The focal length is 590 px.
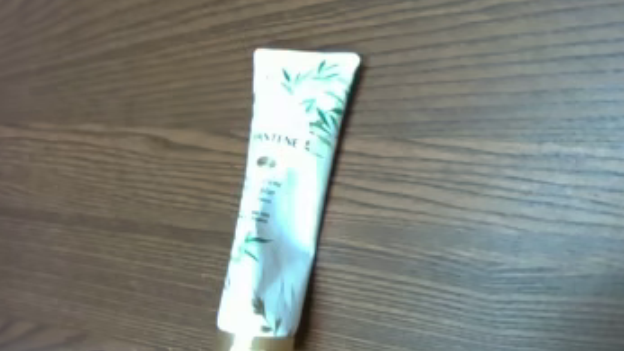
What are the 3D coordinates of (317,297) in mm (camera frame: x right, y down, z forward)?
(5, 82, 394)

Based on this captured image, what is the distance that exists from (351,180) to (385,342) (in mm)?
107

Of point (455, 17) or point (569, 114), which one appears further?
point (455, 17)

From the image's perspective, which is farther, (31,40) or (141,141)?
(31,40)

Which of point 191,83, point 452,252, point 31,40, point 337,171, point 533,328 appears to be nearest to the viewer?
point 533,328

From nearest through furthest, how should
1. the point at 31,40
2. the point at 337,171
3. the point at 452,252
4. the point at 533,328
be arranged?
the point at 533,328
the point at 452,252
the point at 337,171
the point at 31,40

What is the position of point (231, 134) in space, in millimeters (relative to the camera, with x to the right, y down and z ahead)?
(-57, -30, 438)

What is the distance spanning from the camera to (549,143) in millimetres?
331

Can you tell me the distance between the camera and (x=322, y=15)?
41.2cm

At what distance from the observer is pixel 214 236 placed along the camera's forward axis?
1.434 feet

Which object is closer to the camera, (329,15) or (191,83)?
(329,15)

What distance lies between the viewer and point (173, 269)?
17.79 inches

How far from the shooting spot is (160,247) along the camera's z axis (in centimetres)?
45.9

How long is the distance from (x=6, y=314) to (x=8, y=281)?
0.027 metres

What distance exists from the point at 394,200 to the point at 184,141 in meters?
0.175

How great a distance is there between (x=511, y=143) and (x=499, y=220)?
0.156 feet

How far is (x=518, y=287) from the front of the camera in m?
0.332

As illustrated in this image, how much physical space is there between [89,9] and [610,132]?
425mm

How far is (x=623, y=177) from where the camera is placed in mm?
310

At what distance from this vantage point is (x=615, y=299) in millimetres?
306

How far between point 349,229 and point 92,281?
22.5cm

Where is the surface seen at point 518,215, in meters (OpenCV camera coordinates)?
(0.124, 0.024, 0.336)

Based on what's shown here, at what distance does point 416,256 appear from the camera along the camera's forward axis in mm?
364
